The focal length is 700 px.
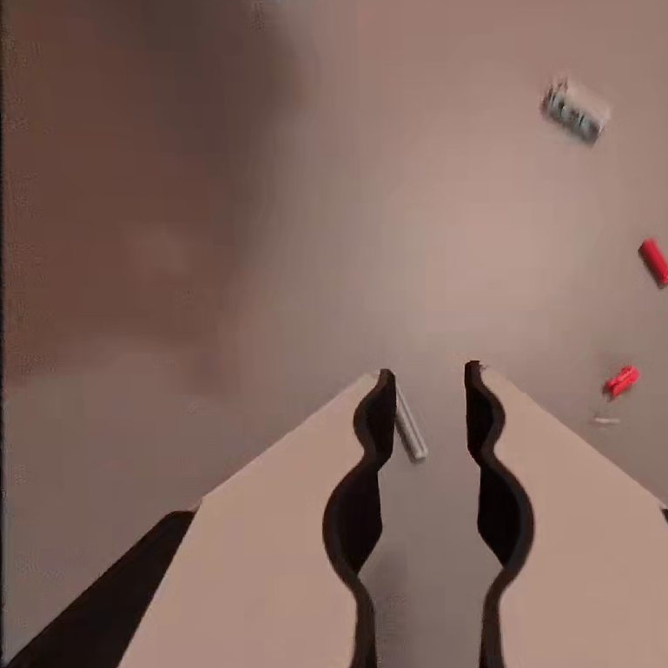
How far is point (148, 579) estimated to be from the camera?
83mm

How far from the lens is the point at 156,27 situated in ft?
0.847

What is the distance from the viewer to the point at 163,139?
242mm

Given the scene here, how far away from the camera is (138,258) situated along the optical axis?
226 millimetres

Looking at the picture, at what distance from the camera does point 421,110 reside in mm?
249
